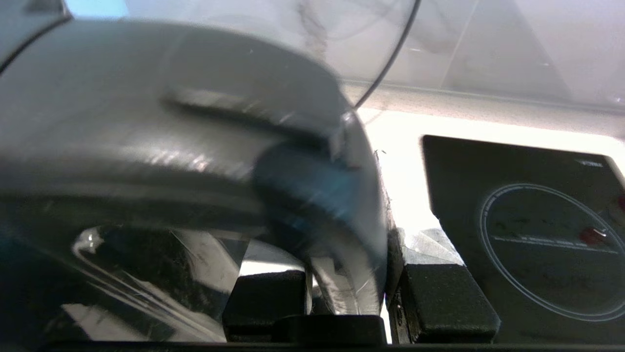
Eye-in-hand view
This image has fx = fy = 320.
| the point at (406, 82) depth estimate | 464 mm. |
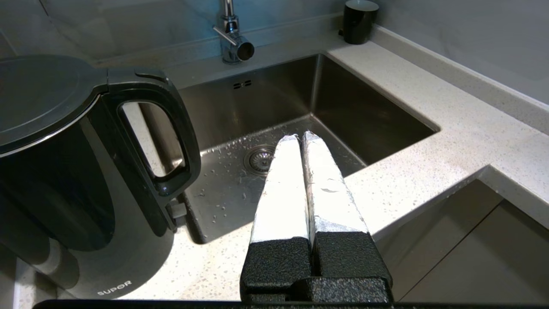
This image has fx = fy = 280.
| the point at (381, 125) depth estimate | 641 mm. |
